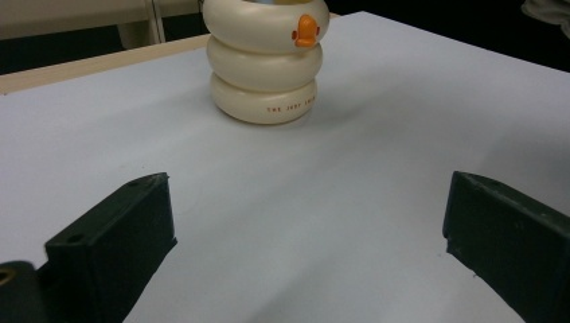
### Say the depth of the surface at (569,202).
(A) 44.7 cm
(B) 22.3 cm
(B) 22.3 cm

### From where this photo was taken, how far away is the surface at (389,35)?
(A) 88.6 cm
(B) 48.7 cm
(B) 48.7 cm

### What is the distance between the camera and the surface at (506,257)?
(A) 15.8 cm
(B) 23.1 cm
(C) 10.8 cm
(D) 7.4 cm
(D) 7.4 cm

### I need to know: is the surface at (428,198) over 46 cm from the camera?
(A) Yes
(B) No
(B) No

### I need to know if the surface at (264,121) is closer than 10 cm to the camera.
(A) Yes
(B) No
(B) No

